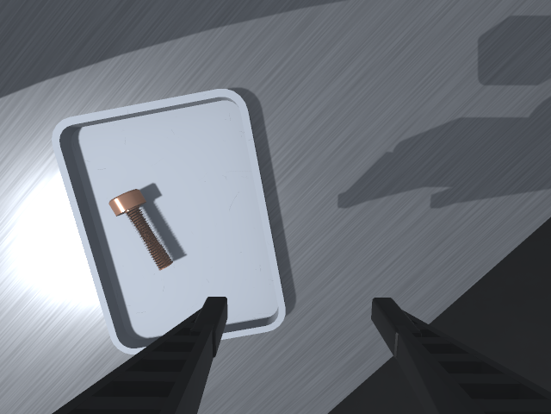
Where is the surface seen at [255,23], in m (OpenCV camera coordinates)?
(-0.015, -0.133, 0.201)

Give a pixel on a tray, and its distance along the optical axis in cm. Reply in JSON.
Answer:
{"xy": [180, 208], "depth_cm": 21.9}

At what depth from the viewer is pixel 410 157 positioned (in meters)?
0.22

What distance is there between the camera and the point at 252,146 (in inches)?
7.89

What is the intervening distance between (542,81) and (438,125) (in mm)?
83

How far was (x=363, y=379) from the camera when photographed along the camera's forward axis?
0.25 m

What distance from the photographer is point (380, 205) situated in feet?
0.73

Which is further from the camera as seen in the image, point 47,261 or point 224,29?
point 47,261

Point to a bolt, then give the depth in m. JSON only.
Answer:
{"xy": [132, 209], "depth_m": 0.202}

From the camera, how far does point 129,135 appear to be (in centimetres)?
21.0

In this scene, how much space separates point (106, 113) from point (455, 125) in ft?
0.85

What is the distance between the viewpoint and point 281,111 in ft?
0.69

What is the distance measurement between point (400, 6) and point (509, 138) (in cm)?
13.0

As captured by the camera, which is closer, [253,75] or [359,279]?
[253,75]

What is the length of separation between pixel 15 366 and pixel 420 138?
391mm

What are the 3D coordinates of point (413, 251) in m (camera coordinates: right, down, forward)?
(0.115, 0.037, 0.229)

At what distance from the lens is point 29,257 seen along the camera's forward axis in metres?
0.23

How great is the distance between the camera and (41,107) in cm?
20.9
